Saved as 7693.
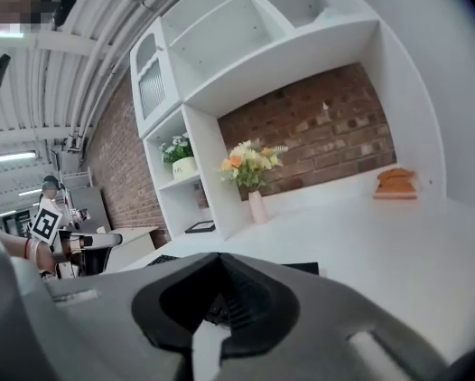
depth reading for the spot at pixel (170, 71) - 37 centimetres
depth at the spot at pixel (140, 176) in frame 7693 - 111 centimetres
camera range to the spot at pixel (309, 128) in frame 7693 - 55 centimetres
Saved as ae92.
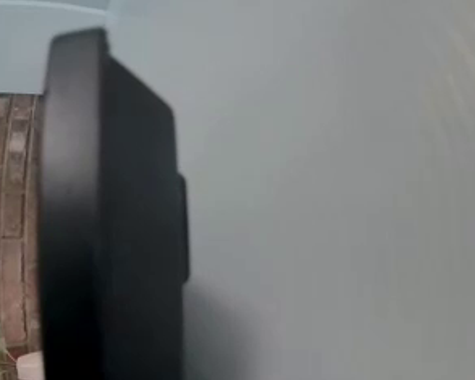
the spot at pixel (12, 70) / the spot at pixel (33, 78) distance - 5 centimetres
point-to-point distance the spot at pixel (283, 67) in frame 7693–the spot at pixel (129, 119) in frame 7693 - 146 centimetres
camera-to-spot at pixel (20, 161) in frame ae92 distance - 46 centimetres
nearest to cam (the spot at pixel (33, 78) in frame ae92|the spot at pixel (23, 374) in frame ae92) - The spot at pixel (23, 374) in frame ae92
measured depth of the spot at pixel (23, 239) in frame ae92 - 40 centimetres
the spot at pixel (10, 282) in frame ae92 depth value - 35 centimetres
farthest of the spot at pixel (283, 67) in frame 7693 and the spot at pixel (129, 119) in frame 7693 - The spot at pixel (129, 119) in frame 7693
